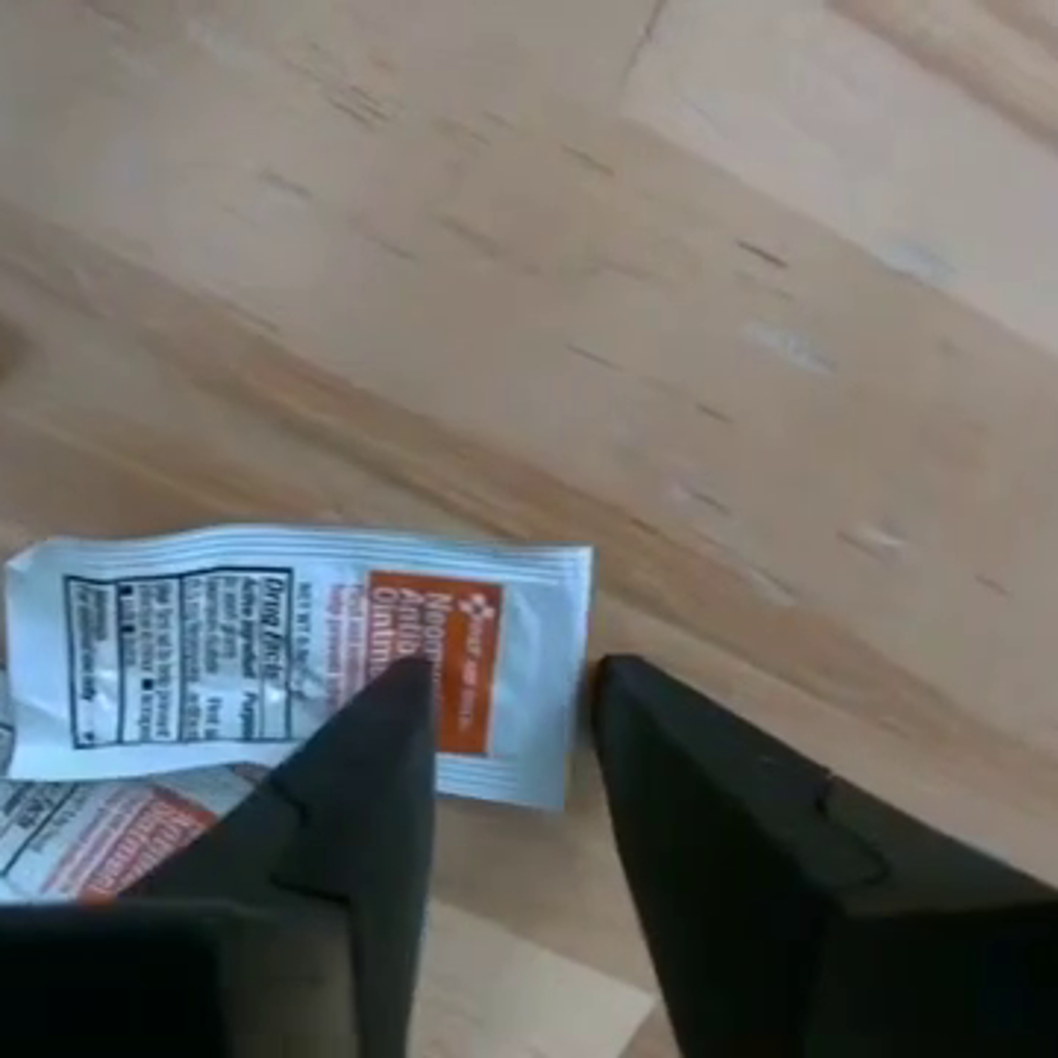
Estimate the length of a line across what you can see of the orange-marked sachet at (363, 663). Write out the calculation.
Real size ≈ 5.8 cm
Endpoints: (6, 644), (581, 676)
Size in the image = sqrt((581 - 6)^2 + (676 - 644)^2) = 576 px
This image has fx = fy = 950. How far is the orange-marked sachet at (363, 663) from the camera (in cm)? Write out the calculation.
Distance = focal length * real size / size in the image = 950 * 5.8 / 576 = 9.6 cm
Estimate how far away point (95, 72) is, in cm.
8.0
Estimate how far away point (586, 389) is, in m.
0.088
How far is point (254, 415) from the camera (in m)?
0.088
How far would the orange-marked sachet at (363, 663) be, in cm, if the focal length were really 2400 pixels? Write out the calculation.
Distance = focal length * real size / size in the image = 2400 * 5.8 / 576 = 24.2 cm
